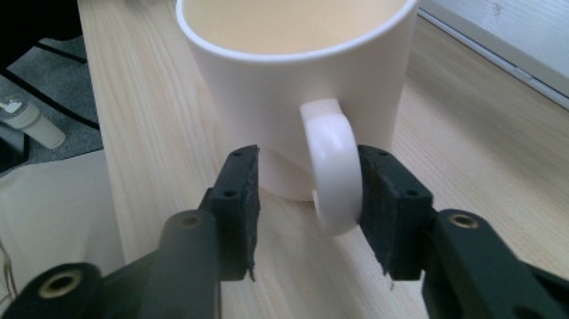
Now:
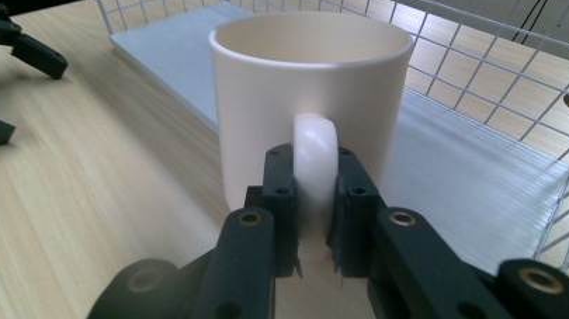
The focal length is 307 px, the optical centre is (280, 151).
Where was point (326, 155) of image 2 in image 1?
moved
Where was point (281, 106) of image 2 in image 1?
moved
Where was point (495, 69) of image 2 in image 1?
out of view
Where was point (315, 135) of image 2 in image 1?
moved
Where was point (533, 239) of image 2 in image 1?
out of view
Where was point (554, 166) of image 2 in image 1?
out of view
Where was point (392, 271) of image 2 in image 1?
on the gripper
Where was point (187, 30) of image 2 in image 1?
out of view
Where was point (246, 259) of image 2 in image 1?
on the gripper
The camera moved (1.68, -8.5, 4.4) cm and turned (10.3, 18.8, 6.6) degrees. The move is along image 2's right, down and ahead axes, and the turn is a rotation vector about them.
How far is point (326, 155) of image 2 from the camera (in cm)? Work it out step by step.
Match in image 1: it moved, so can't triangulate
Depth ≈ 8.2 cm
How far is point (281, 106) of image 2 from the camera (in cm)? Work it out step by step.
Match in image 1: it moved, so can't triangulate
Depth ≈ 10.0 cm
